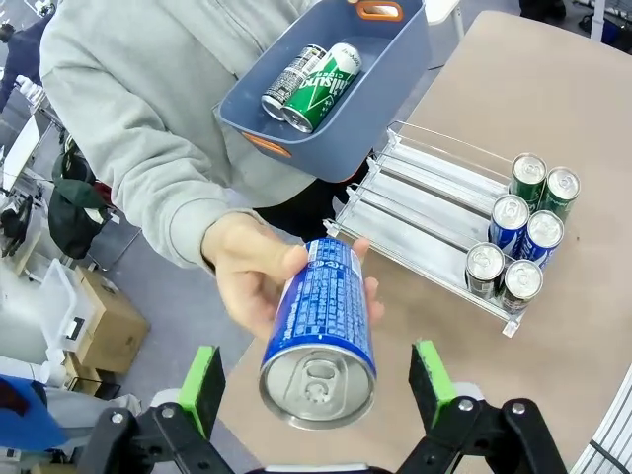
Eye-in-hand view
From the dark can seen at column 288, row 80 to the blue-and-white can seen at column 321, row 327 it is 38.2 centimetres.
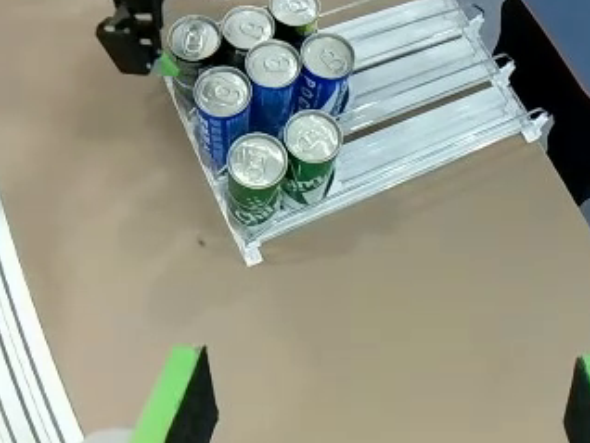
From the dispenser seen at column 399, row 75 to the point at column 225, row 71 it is 25.5 centimetres.
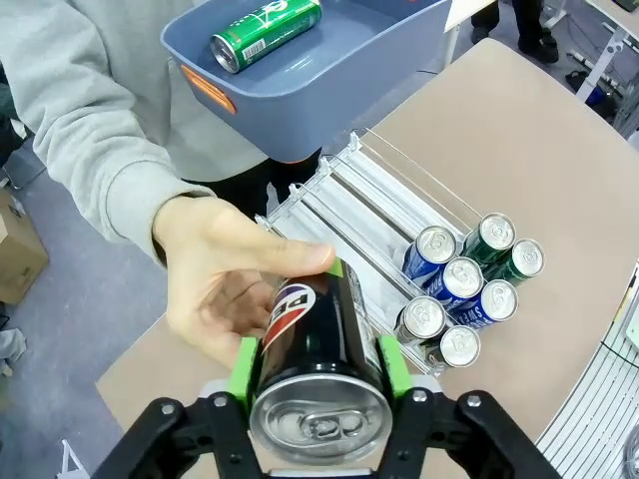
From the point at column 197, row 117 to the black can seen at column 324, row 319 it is 45.6 centimetres.
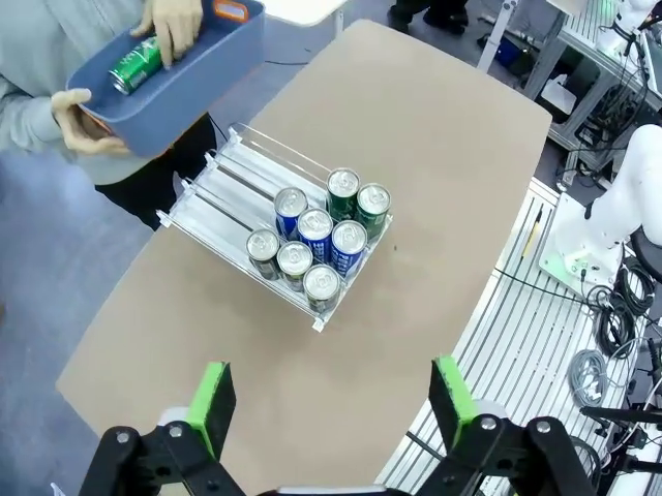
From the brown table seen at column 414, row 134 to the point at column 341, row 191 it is 30.9 centimetres.
